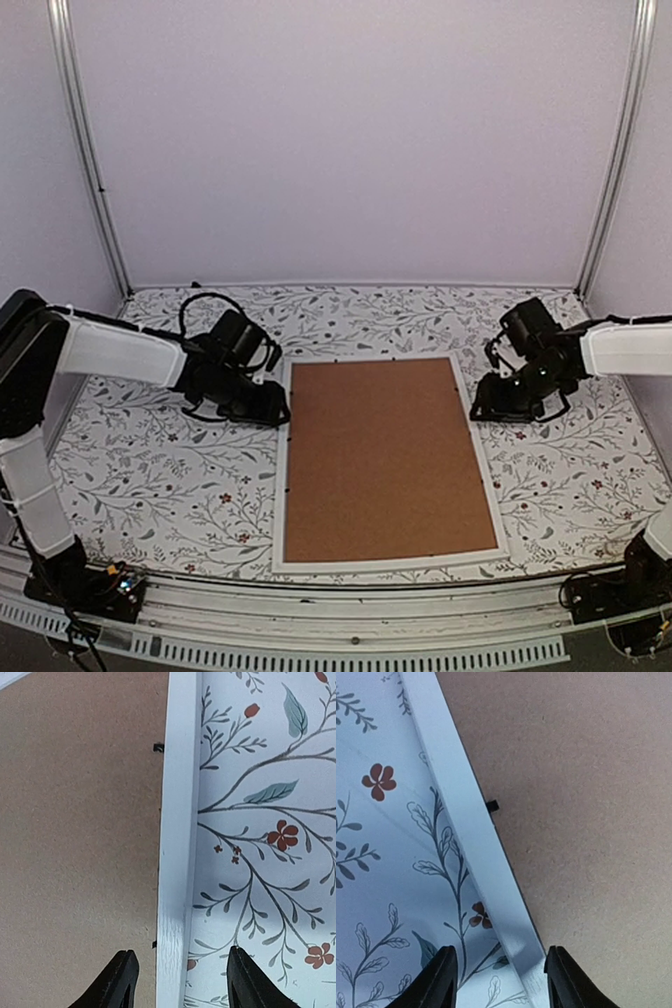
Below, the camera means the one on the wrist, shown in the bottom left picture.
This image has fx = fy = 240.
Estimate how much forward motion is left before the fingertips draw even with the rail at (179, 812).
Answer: ~45 millimeters
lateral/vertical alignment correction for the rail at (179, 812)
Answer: Left: 0 millimeters, up: 50 millimeters
